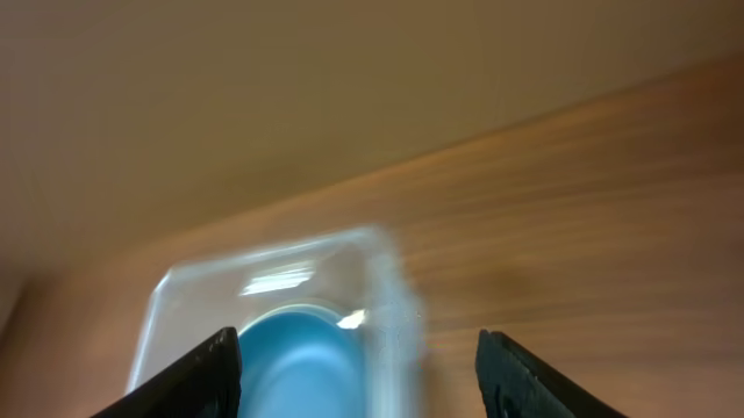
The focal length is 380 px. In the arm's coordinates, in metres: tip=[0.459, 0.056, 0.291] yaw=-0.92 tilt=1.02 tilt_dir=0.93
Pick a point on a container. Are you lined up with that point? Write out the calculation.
Container: at (329, 289)
Spot straight below the gripper: (507, 405)
Error right in the image ≈ -0.186 m
Error up in the image ≈ 0.129 m
Image right, in the arm's axes = (cos(yaw), sin(yaw)) = (cos(-0.92), sin(-0.92)) = (0.606, -0.796)
Image up, in the arm's axes = (-sin(yaw), cos(yaw)) = (0.796, 0.606)
Move = error right × image right + error up × image up = -0.186 × (0.606, -0.796) + 0.129 × (0.796, 0.606) = (-0.010, 0.226) m
New position = tip + move = (0.459, 0.056) + (-0.010, 0.226) = (0.449, 0.282) m
Distance to move = √((-0.010)² + 0.226²) = 0.226 m
Lined up (within 0.02 m)? 0.226 ≥ 0.02, so no
